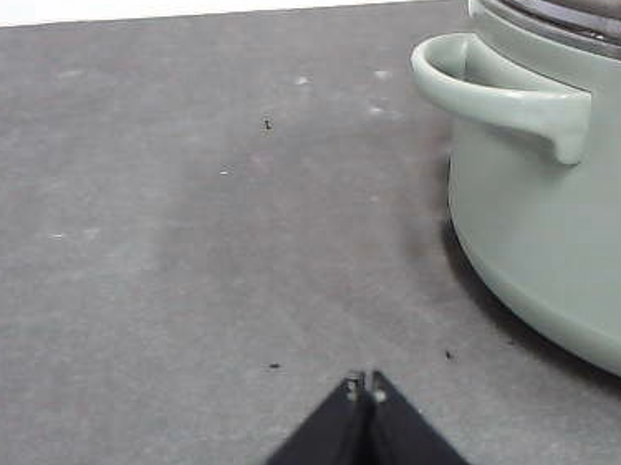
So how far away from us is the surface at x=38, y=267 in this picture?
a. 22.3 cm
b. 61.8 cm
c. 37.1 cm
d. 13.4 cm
c. 37.1 cm

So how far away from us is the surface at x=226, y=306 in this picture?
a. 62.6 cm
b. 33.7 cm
b. 33.7 cm

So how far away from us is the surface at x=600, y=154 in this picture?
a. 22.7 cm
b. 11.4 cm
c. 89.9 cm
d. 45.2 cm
a. 22.7 cm

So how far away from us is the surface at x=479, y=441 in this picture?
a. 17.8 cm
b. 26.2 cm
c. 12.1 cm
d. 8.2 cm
b. 26.2 cm

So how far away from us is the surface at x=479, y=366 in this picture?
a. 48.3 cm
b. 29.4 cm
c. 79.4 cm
b. 29.4 cm

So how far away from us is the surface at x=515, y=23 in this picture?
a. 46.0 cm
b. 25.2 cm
b. 25.2 cm

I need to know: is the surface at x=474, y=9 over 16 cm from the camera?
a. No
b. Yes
b. Yes

